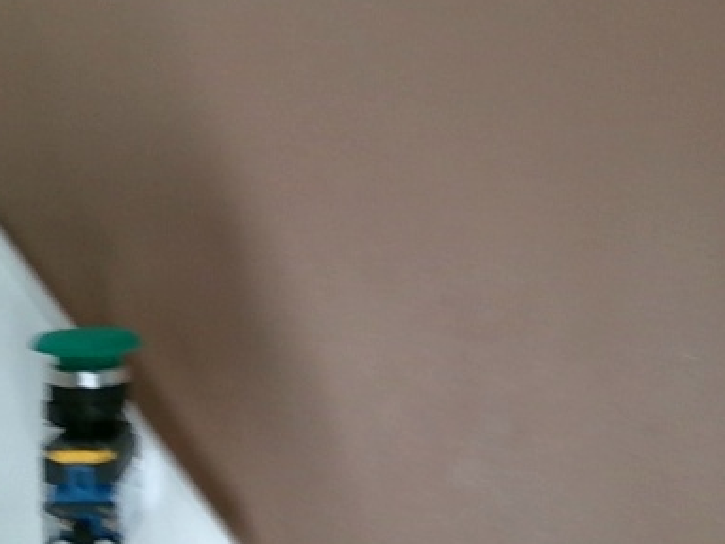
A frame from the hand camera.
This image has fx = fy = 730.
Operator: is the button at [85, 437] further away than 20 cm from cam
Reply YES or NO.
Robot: YES
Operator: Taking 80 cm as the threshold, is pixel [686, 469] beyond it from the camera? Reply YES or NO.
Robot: NO
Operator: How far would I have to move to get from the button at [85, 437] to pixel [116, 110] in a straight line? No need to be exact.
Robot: approximately 18 cm
